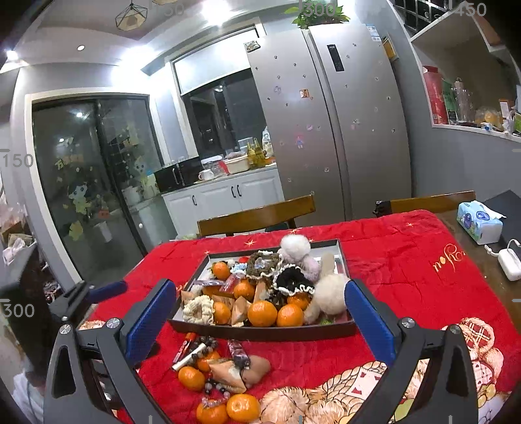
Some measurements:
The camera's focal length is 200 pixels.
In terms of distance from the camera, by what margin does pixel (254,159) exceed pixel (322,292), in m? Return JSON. {"value_m": 1.492}
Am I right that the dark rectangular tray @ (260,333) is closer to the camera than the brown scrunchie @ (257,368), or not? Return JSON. {"value": false}
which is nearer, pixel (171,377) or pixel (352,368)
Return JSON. {"value": "pixel (352,368)"}
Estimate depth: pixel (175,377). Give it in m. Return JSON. {"value_m": 0.218}
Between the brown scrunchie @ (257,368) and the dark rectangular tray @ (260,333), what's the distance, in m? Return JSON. {"value_m": 0.058}
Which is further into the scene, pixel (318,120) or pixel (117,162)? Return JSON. {"value": "pixel (117,162)"}
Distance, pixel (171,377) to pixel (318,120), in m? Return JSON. {"value_m": 1.278}
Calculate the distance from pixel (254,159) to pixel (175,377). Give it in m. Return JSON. {"value_m": 1.722}
